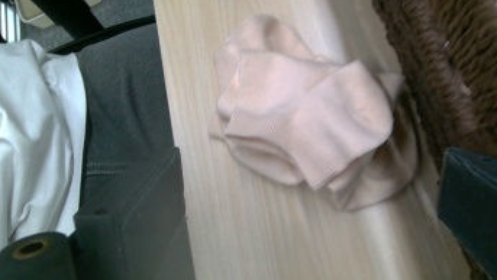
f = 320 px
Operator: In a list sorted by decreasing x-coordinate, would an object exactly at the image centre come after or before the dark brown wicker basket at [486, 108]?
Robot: after
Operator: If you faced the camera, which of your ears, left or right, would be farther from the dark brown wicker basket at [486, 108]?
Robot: right
